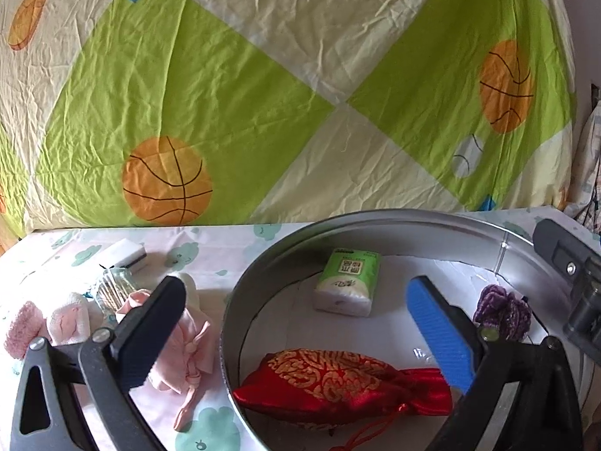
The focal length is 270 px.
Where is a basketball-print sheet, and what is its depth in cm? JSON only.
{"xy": [260, 78], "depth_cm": 29.1}
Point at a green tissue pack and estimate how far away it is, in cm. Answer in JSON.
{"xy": [347, 281], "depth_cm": 21.6}
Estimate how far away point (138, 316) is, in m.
0.07
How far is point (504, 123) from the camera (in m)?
0.32
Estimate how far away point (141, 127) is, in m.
0.30
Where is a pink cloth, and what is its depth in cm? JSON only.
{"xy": [186, 344], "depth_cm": 16.5}
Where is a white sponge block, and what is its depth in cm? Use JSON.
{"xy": [125, 255], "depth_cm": 28.1}
